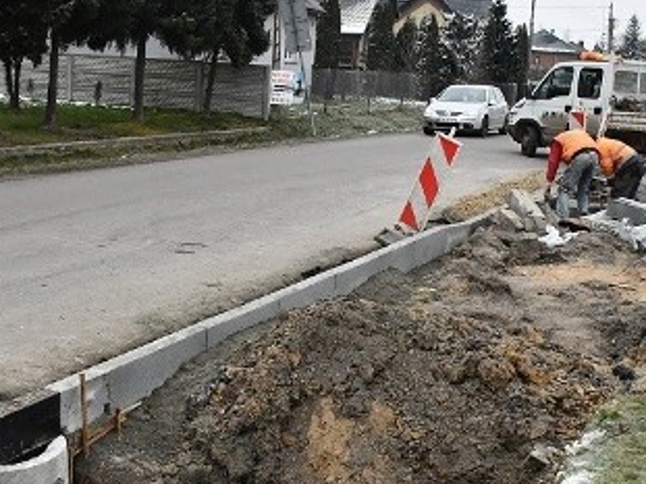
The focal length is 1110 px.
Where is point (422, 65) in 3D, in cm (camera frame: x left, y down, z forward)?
(-581, -1024, 6417)

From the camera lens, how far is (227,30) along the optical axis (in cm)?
3077

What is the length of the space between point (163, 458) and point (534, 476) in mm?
2037

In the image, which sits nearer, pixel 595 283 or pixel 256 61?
pixel 595 283

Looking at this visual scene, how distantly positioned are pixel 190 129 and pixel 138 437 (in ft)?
76.3

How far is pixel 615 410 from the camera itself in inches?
254

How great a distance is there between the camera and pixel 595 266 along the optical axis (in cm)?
1171

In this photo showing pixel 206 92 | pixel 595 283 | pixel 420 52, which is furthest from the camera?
pixel 420 52

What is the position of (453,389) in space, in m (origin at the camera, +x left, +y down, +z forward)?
(-0.81, 0.91, 6.80)

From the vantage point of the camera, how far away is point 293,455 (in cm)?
624

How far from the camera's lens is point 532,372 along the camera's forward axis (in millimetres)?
6995

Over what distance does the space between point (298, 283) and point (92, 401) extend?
12.5ft

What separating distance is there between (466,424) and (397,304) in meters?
2.93

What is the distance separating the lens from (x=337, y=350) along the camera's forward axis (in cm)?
690

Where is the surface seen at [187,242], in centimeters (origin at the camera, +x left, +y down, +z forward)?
(146, 0, 1229)

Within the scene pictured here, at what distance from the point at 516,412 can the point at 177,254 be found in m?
5.67

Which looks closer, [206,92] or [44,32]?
[44,32]

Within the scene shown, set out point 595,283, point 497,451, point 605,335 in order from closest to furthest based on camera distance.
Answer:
1. point 497,451
2. point 605,335
3. point 595,283

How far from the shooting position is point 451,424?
6.46m

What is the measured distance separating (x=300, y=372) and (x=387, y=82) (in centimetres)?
4816

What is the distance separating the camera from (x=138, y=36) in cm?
2775

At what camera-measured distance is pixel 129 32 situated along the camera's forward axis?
2692 cm

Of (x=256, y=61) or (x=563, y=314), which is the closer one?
(x=563, y=314)
